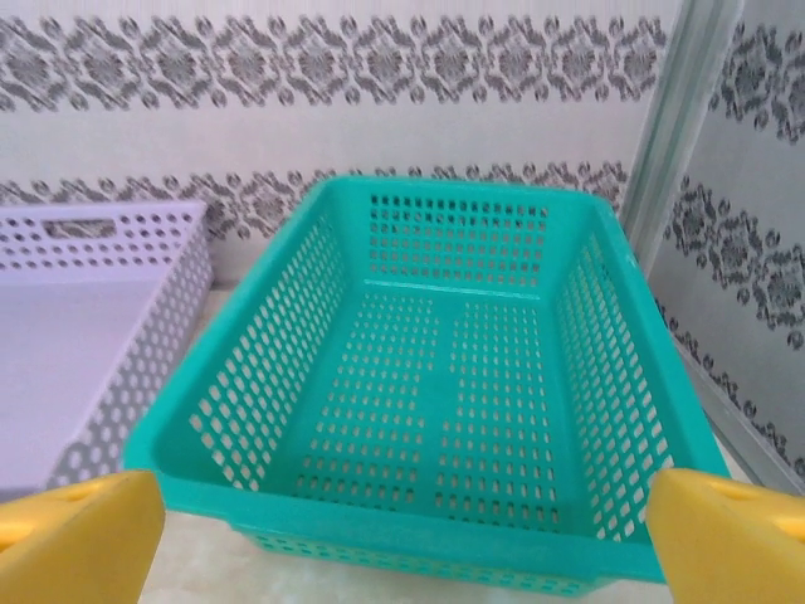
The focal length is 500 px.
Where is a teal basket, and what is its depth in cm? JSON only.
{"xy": [440, 386], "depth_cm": 38.8}
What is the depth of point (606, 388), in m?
0.32
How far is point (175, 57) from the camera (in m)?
0.41
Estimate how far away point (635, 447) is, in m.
0.27
